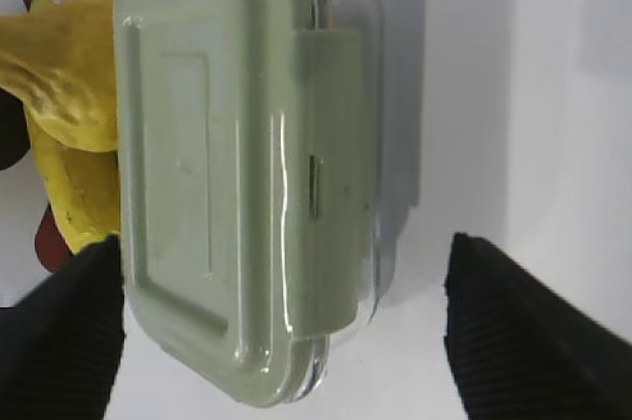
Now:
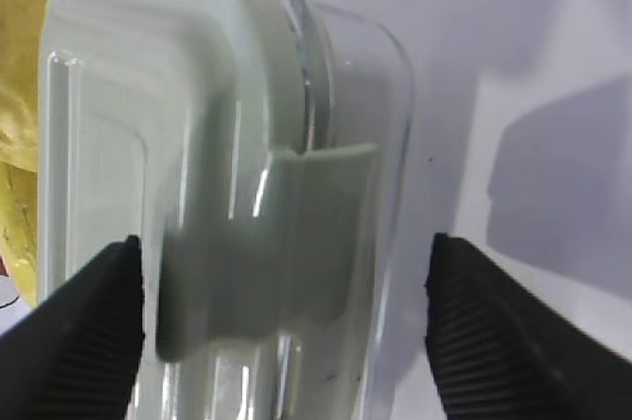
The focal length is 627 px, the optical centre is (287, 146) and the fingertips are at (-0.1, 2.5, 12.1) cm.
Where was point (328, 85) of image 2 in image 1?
out of view
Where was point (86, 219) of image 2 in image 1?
[163, 131]
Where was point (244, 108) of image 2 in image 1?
[273, 9]
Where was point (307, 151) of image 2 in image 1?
[315, 29]
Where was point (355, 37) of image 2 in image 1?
out of view
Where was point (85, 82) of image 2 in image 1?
[153, 34]
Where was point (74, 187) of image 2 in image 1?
[151, 112]
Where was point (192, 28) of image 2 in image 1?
out of view
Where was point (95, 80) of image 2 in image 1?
[162, 28]
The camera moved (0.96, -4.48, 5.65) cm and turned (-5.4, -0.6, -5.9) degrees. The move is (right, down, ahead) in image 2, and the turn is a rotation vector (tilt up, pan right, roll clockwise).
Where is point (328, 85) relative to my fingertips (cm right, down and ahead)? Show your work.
In image 1: out of view, so can't triangulate
Depth ≈ 10.4 cm
Right of the camera = (x - centre x) * depth / focal length = (328 - 287) * 10.4 / 627 = 0.7 cm
Down from the camera = (y - centre y) * depth / focal length = (85 - 146) * 10.4 / 627 = -1.0 cm
From the fingertips = (right, down, depth) - fingertips = (0.7, -1.0, 10.4) - (-0.1, 2.5, 12.1) = (0.8, -3.5, -1.7) cm
Is that point where the fingertips would close? no
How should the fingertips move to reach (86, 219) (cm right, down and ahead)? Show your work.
In image 1: (163, 131)
Lens distortion: small
Without the rotation = (163, 131) rotated by (5.4, 0.6, 5.9) degrees = (174, 59)
Shift in y = 59 - 219 = -160 px
Pixels from centre = 59 - 146 = -87 px
Depth = (focal length * move down - pixels from centre * move ahead) / shift = (627 * (-4.48) - (-87) * 5.65) / (-160) = (-2808.96 - (-491.55)) / (-160) = -2317.41 / (-160) = 14.5 cm
Right of the camera = (x - centre x) * depth / focal length = (86 - 287) * 14.5 / 627 = -4.6 cm
Down from the camera = (y - centre y) * depth / focal length = (219 - 146) * 14.5 / 627 = 1.7 cm
From the fingertips = (right, down, depth) - fingertips = (-4.6, 1.7, 14.5) - (-0.1, 2.5, 12.1) = (-4.5, -0.8, 2.4) cm
Is that point where the fingertips would close? no
